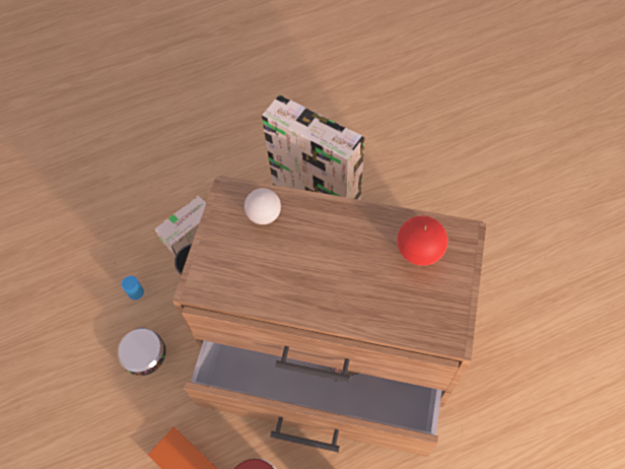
the box at (182, 225) z-depth: 4 ft.
farther object (point (253, 137) | point (332, 270)): Point (253, 137).
which farther the ball at (262, 206) vs point (358, 195): Point (358, 195).
